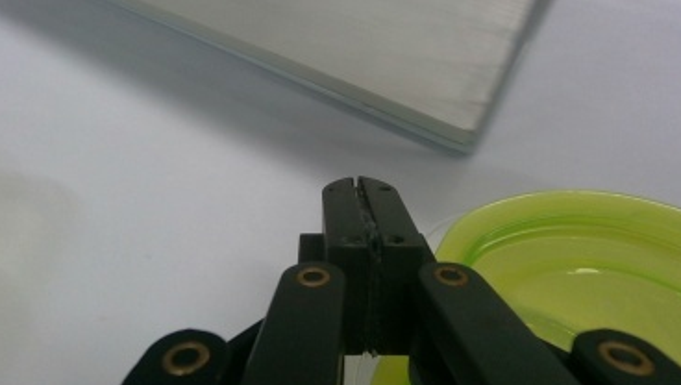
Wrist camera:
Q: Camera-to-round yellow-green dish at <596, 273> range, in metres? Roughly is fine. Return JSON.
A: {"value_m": 0.14}
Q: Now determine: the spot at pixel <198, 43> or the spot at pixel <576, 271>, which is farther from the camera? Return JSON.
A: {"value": "spot at pixel <198, 43>"}
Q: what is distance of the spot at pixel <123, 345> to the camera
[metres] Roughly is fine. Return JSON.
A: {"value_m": 0.15}
